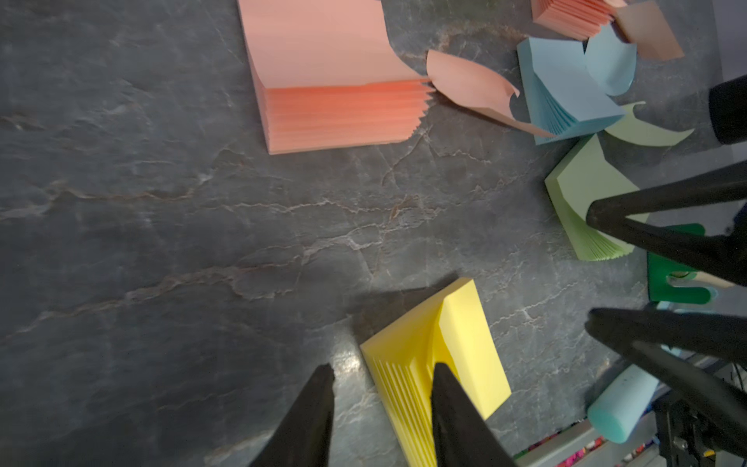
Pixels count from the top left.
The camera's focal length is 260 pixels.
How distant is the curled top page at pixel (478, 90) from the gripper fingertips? 7.2 in.
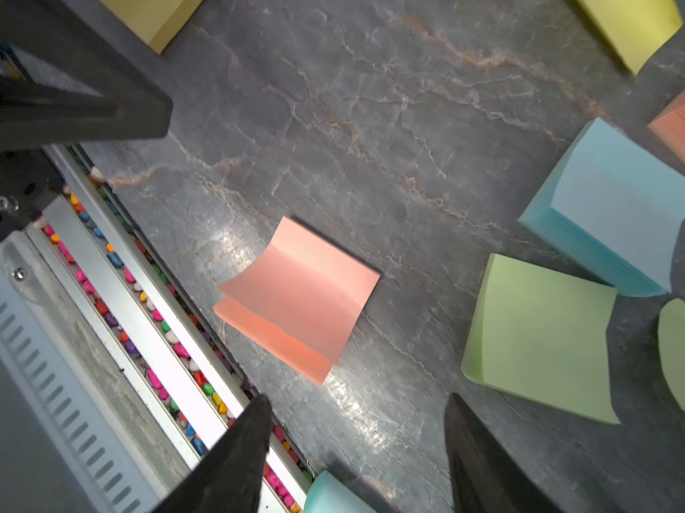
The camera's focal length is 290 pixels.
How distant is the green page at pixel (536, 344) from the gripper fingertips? 5.5 in.
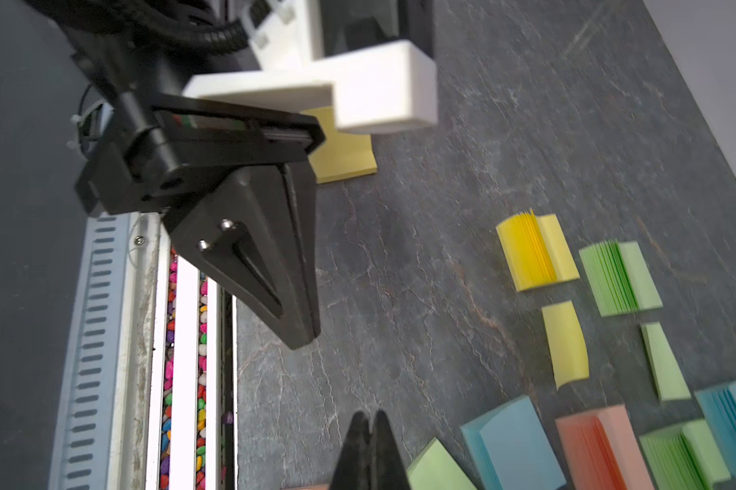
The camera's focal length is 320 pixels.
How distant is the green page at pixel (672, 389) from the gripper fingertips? 17.2 in.
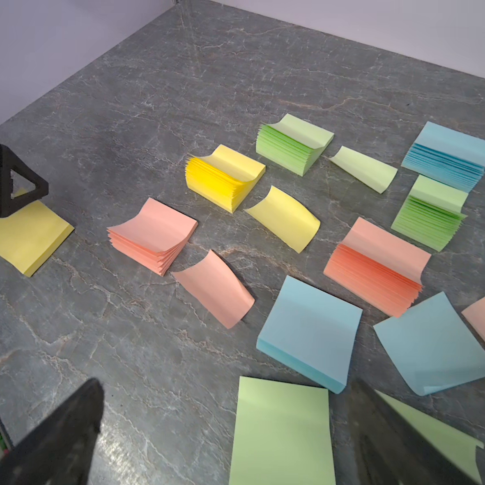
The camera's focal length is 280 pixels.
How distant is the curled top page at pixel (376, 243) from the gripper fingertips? 10.5 in.
